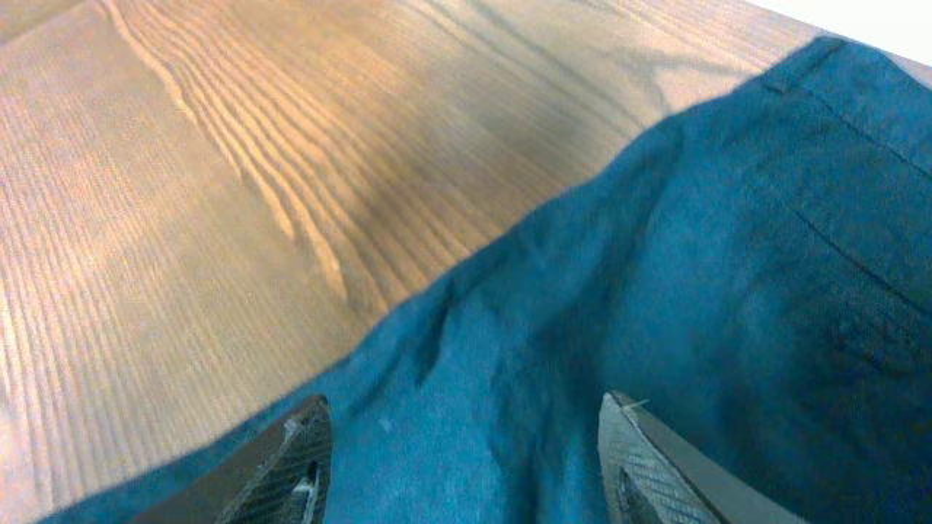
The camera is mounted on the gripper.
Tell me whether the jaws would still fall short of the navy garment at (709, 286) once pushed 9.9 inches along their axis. no
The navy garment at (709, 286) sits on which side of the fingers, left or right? To center on the navy garment at (709, 286), the arm must translate right.
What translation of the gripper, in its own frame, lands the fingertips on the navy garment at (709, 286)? Measured from the fingertips in the tool frame, the navy garment at (709, 286) lies 4.8 inches right, 1.5 inches down and 5.3 inches forward.
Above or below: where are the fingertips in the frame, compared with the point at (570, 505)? In the frame, the fingertips are above the point at (570, 505).
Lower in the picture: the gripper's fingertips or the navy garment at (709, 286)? The gripper's fingertips are lower in the picture.
